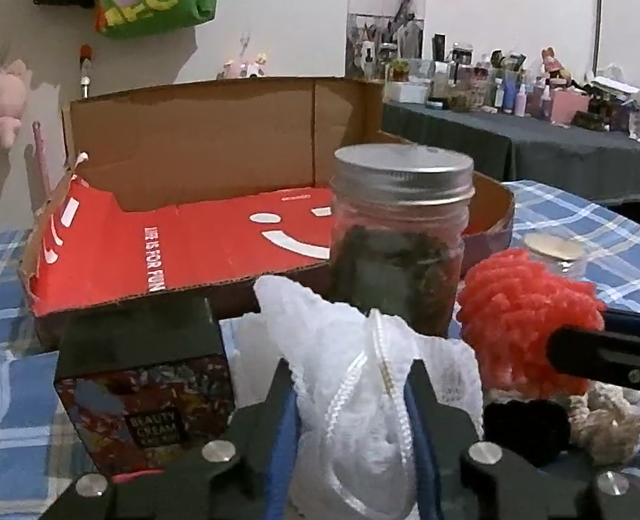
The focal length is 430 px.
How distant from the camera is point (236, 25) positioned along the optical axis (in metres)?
1.143

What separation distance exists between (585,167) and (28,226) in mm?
1626

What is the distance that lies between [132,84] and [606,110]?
5.430 ft

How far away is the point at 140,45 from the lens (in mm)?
1069

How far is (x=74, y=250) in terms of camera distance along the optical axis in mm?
309

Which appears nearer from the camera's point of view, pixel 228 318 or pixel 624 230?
pixel 228 318

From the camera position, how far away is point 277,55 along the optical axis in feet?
4.021

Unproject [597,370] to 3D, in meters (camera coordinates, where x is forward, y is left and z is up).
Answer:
(0.125, -0.097, -0.039)

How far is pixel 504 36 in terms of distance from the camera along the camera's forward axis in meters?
1.447

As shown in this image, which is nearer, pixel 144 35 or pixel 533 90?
pixel 144 35

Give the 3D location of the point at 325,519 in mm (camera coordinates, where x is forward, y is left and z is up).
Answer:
(106, -1, -73)

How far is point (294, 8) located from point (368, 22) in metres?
0.260

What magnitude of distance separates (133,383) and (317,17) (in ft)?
4.403

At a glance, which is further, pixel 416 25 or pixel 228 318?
pixel 416 25

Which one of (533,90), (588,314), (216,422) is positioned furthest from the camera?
(533,90)

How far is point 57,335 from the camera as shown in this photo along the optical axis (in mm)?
220

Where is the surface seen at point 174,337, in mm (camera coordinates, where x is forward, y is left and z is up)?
(156, 56, -29)

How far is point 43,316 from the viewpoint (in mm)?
211

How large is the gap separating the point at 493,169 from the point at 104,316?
889mm

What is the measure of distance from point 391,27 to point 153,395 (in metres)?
1.457

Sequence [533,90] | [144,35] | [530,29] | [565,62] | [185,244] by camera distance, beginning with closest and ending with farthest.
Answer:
[185,244], [144,35], [533,90], [530,29], [565,62]

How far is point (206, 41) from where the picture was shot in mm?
1136

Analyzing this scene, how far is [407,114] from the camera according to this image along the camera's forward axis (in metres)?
1.186
